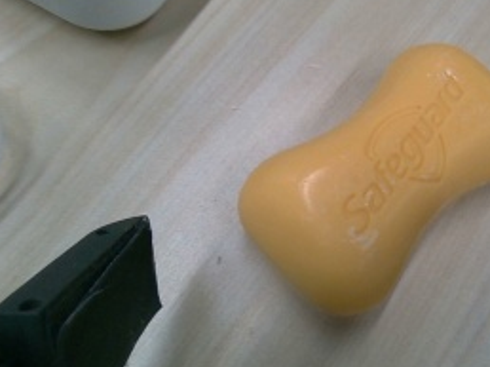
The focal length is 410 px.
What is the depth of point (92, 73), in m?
0.147
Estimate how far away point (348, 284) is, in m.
0.111
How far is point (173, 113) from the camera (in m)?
0.146
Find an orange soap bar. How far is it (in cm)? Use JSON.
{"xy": [342, 198], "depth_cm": 11.3}
